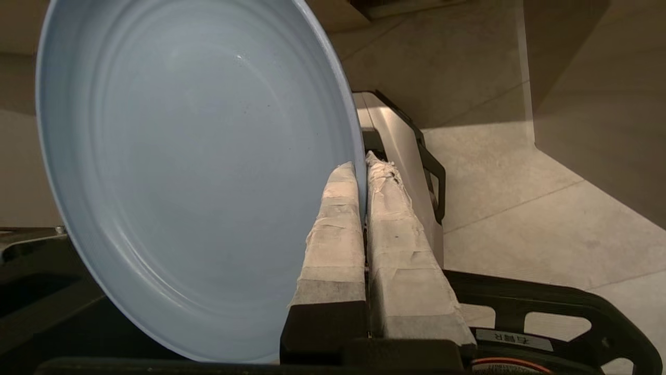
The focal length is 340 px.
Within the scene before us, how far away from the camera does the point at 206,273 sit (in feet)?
0.640

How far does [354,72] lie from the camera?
1.076m

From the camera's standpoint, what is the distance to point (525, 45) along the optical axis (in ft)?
2.995

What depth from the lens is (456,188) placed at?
107.8 cm

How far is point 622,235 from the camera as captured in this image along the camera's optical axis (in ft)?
3.155

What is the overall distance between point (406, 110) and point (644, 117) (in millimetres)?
715

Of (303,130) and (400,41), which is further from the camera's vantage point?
(400,41)

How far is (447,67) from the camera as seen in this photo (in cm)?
99.3

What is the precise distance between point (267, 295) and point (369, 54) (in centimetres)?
100.7

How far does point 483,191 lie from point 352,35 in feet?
2.121

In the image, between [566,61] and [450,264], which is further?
[450,264]

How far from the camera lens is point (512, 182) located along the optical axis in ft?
3.339

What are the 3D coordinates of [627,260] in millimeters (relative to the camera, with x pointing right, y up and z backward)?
(866, -211, -976)

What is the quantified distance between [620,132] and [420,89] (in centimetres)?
64.8

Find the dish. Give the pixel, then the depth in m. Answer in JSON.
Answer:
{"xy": [192, 172], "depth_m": 0.184}

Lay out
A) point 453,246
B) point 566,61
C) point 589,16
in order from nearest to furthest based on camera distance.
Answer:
point 589,16 < point 566,61 < point 453,246

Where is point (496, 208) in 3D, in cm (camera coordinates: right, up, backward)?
(51.3, -6.1, -105.5)

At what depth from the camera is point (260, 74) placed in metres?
0.153
